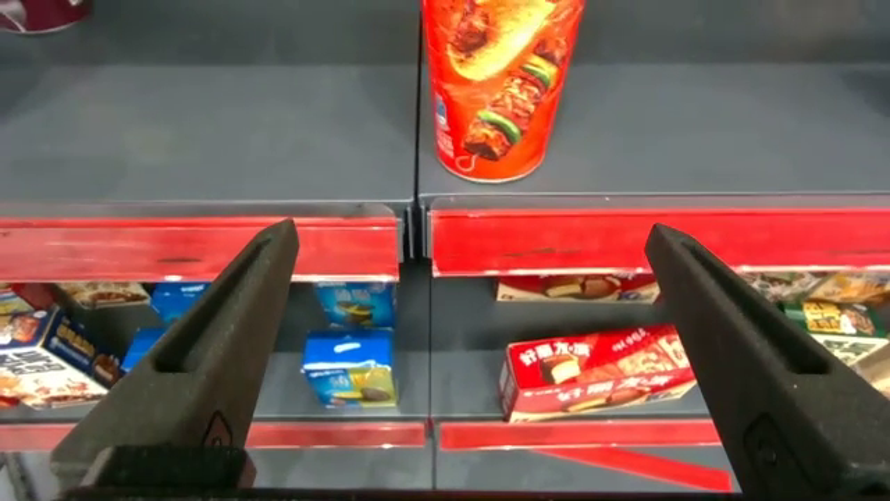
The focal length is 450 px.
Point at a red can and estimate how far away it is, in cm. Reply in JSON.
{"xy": [502, 84], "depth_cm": 21.4}
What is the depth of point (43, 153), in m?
0.291
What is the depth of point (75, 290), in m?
0.607
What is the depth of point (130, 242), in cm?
25.5
